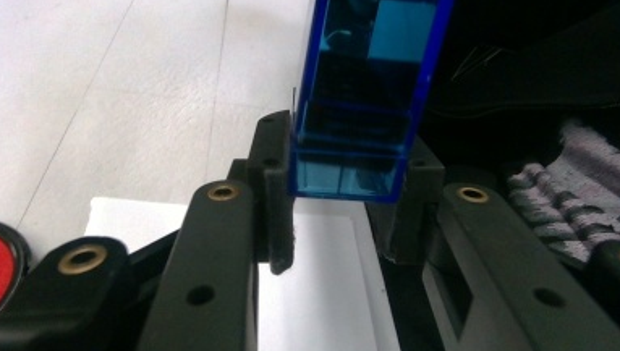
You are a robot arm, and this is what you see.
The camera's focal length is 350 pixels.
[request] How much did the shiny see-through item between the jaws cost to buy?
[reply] The photo gives no sign of its price, so I can't tell.
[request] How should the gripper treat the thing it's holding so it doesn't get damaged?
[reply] Squeeze it gently but steadily, since it looks like hard plastic or glass that could crack or slip.
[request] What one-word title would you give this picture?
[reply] Grasp
[request] depth from camera for the point at (318, 303)
Roughly is fine. Write numbers in words.
[reply] eight inches
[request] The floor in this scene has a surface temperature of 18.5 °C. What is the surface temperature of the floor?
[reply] 18.5 °C
[request] For this image, determine the depth of point (533, 219). Roughly is fine. Write numbers in words.
[reply] eleven inches
[request] Quick one: depth of the blue block at (363, 102)? Roughly is fine. Write numbers in words.
[reply] three inches
[request] Distance, the blue block at (363, 102) to the point at (318, 303)? Roughly is fine. Write numbers in words.
[reply] six inches
